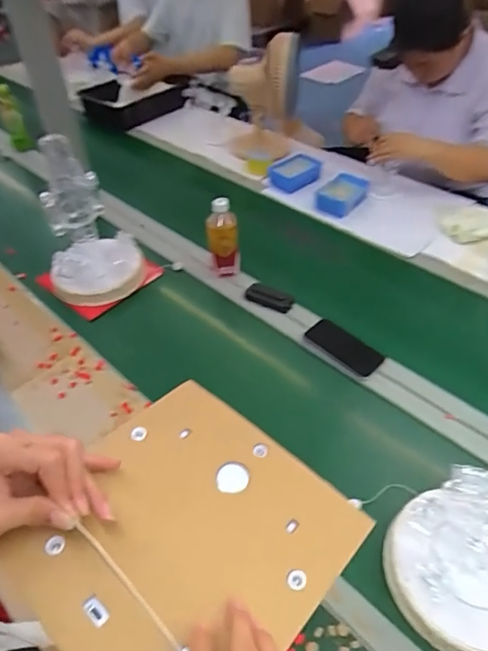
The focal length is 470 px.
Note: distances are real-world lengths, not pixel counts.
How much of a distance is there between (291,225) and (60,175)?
60.8cm

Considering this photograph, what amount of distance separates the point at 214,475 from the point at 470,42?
1187 millimetres

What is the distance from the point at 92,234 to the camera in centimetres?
105.5

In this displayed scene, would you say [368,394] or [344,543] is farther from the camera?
[368,394]

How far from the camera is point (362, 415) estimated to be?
884 millimetres

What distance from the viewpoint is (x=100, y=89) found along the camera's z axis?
2.014 meters

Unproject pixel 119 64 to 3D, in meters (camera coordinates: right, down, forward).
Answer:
(-0.514, -1.075, 1.931)

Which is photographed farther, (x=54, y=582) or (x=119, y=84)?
(x=119, y=84)

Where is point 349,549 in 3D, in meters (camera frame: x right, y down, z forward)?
(0.081, 0.171, 0.357)

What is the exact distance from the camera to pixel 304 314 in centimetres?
98.9

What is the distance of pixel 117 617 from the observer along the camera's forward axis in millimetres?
314

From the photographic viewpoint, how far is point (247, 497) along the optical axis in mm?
388

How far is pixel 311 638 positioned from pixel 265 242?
86.9 centimetres

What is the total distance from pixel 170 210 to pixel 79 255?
59.1cm

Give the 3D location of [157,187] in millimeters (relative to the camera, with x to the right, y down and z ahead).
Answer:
(-292, -468, 1590)

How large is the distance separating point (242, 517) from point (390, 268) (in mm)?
819

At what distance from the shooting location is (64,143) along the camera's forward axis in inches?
35.39

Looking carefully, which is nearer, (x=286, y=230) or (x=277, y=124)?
(x=286, y=230)

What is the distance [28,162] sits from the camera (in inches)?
63.89

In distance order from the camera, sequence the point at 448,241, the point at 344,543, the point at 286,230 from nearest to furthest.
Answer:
the point at 344,543
the point at 448,241
the point at 286,230

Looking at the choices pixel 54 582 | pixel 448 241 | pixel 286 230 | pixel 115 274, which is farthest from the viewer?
pixel 286 230

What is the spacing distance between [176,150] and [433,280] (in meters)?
1.012

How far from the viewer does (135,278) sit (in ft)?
3.437
